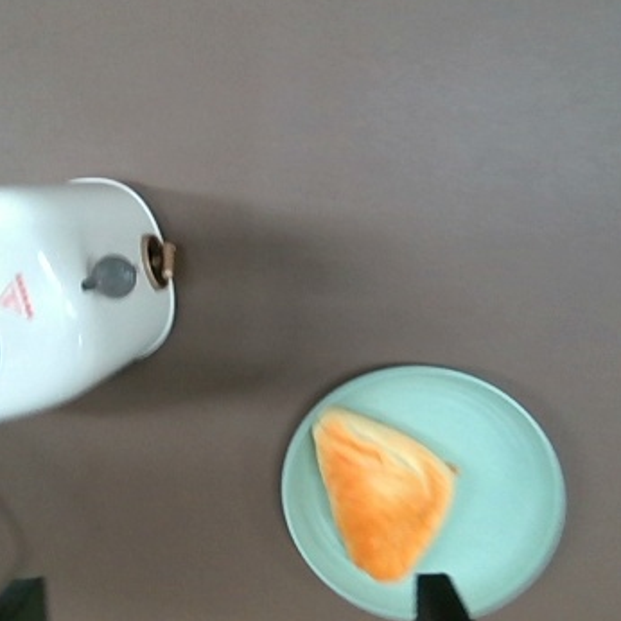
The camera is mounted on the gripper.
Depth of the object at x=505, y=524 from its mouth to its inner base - 11 millimeters
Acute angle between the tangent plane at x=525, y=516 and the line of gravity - 78 deg
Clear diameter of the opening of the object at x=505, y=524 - 183 millimeters
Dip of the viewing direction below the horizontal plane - 78 deg
